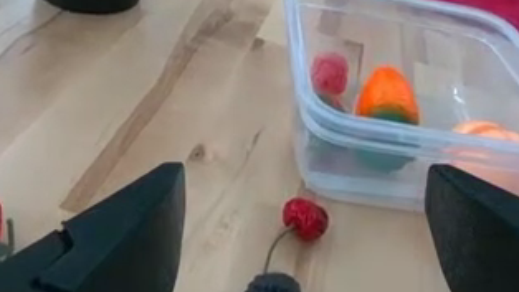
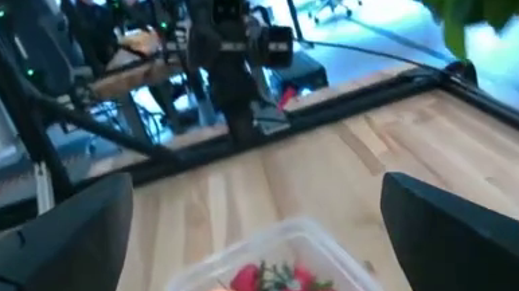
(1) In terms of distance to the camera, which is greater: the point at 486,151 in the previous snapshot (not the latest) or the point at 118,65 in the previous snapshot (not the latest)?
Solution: The point at 118,65 in the previous snapshot (not the latest).
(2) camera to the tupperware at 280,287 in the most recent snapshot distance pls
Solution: Around 16.5 in.
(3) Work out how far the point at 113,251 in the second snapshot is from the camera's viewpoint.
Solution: Around 3.5 in.
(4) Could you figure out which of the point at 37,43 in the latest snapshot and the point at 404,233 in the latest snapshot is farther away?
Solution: The point at 37,43 in the latest snapshot.
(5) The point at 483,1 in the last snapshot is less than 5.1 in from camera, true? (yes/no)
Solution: No.
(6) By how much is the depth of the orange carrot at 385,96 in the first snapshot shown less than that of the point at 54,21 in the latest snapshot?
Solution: 96.5 in.
